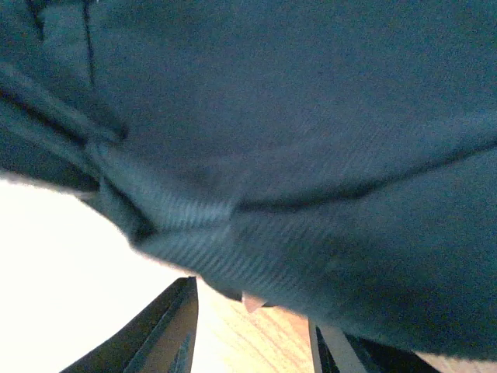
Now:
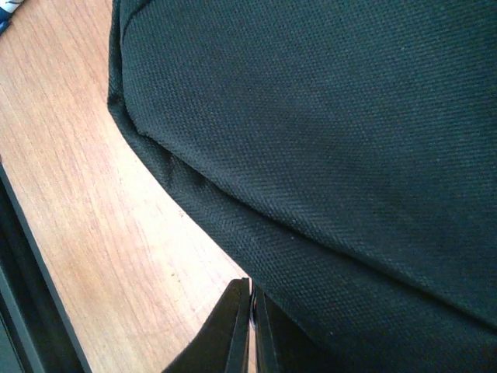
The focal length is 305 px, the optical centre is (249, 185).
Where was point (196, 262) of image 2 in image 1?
[8, 293]
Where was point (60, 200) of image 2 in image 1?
out of view
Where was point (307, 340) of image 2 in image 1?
on the gripper
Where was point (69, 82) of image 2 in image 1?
out of view
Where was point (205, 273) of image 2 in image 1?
[16, 301]
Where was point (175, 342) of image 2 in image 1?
out of view
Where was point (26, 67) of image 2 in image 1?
out of view
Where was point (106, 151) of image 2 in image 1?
out of view
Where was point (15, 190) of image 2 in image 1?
out of view
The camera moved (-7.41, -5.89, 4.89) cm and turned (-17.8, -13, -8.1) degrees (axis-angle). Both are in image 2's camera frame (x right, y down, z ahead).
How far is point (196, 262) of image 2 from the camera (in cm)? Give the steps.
Match in image 1: (8, 293)
Lens distortion: small
Without the rotation = (8, 293) rotated by (17.8, 13, 8.1) degrees = (107, 162)
Shift in y = 162 - 262 = -100 px
Pixels from centre = 162 - 185 = -23 px
Depth = (focal length * move down - pixels from centre * move ahead) / shift = (305 * (-5.89) - (-23) * 4.89) / (-100) = (-1796.45 - (-112.47)) / (-100) = -1683.98 / (-100) = 16.8 cm
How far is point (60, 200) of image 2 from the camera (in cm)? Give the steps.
Match in image 1: out of view, so can't triangulate
Estimated depth ≈ 19.6 cm
